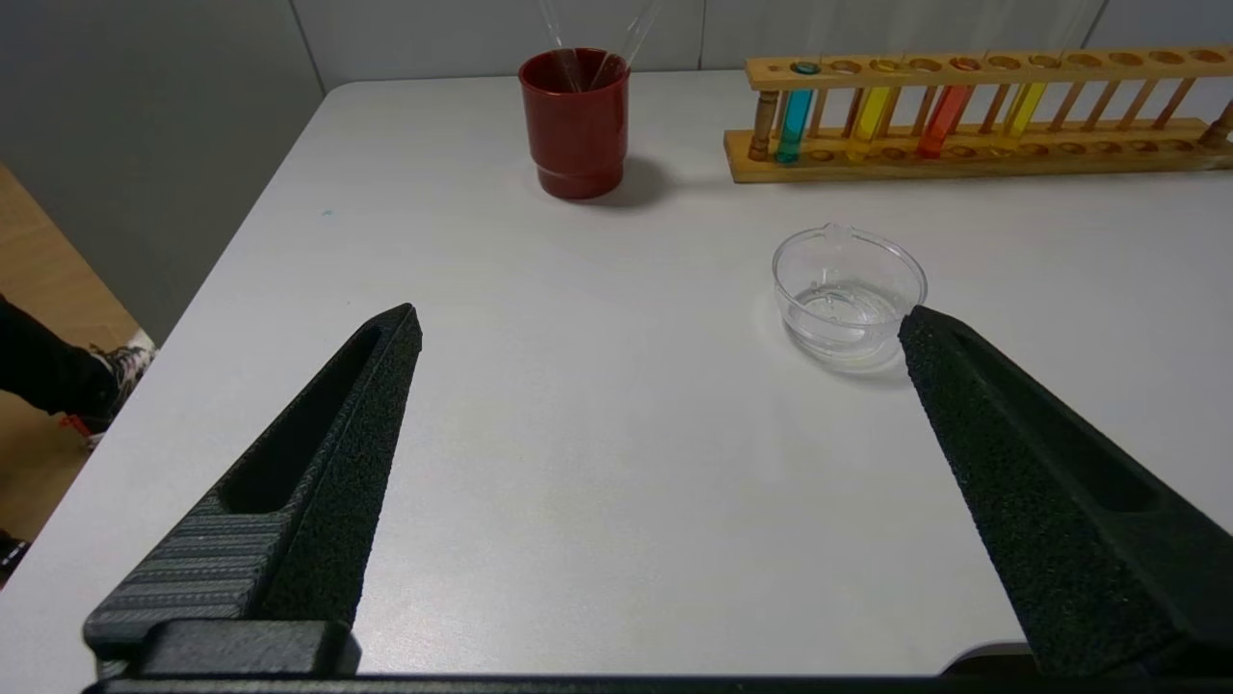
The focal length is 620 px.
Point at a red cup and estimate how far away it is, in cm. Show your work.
Position in the image: (575, 119)
Endpoints: (527, 125), (626, 127)
Apparent span = sqrt((626 - 527)^2 + (127 - 125)^2) = 99 px
Actual span: about 7.2 cm
Depth = focal length * actual span / apparent span = 620 * 7.2 / 99 = 45.1 cm
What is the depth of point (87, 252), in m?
0.86
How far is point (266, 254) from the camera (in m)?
0.45
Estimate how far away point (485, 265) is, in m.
0.43
